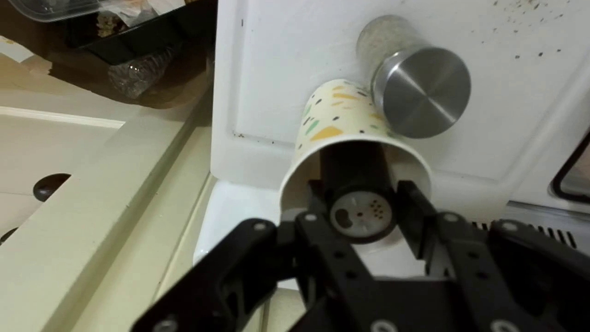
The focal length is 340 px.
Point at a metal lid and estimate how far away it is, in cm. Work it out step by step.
Pixel: (427, 92)
Opposite edges: (382, 111), (467, 68)
Apparent size = sqrt((467 - 382)^2 + (111 - 68)^2) = 95 px
Physical size ≈ 4.3 cm
Depth = focal length * physical size / apparent size = 340 * 4.3 / 95 = 15.4 cm
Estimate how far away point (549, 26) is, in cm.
23.3
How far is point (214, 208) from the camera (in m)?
0.320
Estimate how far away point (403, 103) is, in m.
0.163
